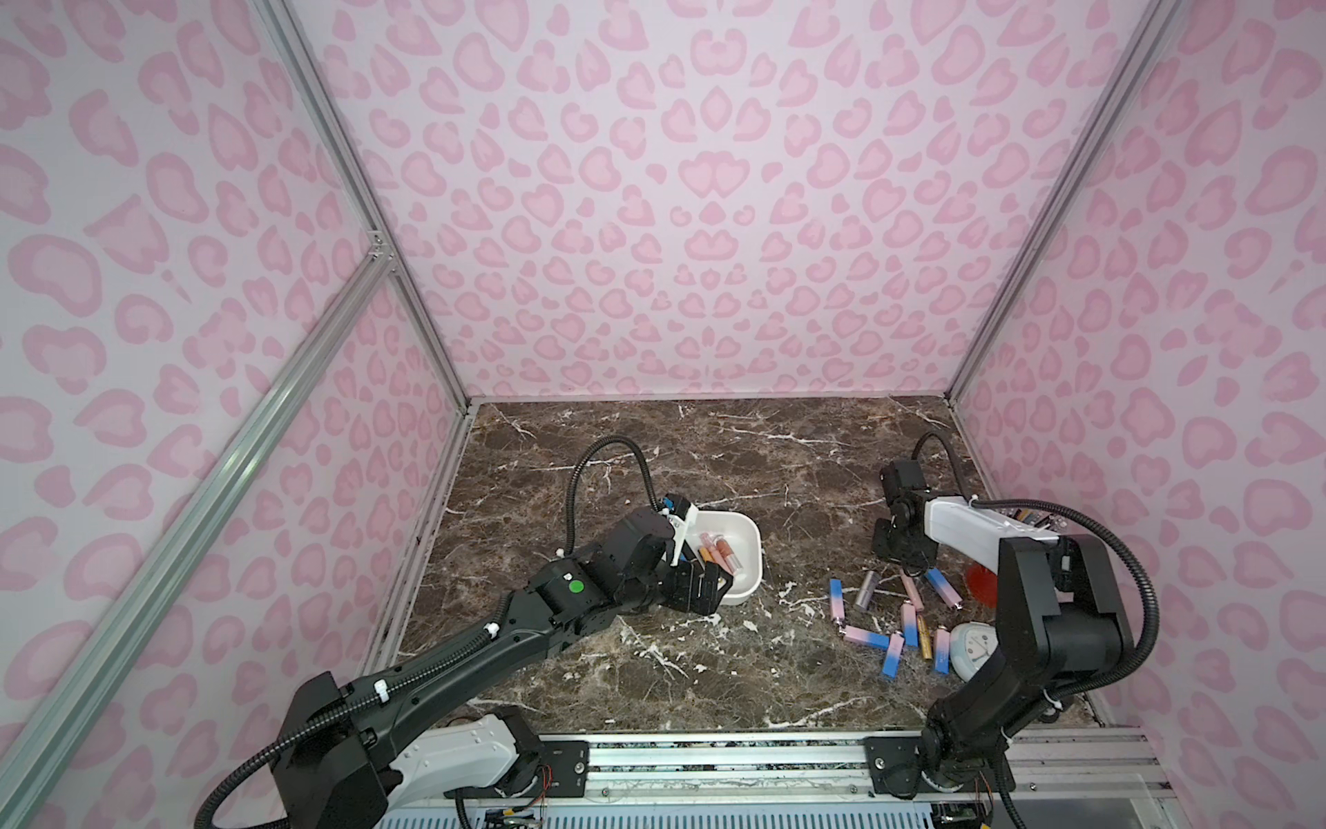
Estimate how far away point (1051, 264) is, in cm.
95.5
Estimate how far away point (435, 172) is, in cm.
88.6
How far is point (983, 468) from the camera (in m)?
1.165
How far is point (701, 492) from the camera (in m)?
1.069
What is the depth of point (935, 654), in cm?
84.4
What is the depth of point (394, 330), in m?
1.021
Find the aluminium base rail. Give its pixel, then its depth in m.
(1078, 765), 0.771 m
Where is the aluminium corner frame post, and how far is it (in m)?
(358, 175), 0.850 m
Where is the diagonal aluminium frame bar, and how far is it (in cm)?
(278, 401), 68.9 cm
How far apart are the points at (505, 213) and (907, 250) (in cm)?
75.9
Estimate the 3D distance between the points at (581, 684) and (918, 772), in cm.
51.7
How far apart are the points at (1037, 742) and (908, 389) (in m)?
0.761
